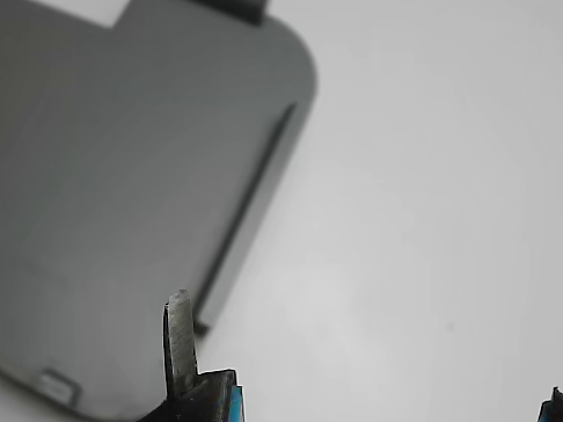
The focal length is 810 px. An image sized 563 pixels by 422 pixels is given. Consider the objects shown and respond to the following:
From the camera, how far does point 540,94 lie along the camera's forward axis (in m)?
0.39

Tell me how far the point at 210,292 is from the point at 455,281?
5.44 inches

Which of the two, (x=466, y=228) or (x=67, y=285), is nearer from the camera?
(x=67, y=285)

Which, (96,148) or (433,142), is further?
(433,142)

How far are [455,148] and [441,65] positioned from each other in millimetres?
45

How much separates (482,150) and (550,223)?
0.05 metres

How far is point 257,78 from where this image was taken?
0.31 metres

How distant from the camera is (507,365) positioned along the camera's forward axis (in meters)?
0.35

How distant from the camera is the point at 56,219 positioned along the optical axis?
0.909 feet

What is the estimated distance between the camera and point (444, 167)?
1.207ft

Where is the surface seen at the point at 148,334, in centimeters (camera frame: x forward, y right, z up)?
(26.8, -4.5, -4.2)

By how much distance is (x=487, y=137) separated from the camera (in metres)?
0.38

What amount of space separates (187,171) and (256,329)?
0.08 m

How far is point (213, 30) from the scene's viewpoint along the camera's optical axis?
0.31 meters

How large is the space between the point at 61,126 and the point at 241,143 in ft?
0.23

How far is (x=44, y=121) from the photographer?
28.8 centimetres

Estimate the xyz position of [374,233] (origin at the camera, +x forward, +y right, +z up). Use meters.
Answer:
(0.352, 0.041, -0.010)

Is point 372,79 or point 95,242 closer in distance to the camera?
point 95,242

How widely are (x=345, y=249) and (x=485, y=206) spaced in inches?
2.88

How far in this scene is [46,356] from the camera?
257 mm

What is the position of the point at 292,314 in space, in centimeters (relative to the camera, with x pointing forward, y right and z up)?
(33.4, 0.5, -4.3)
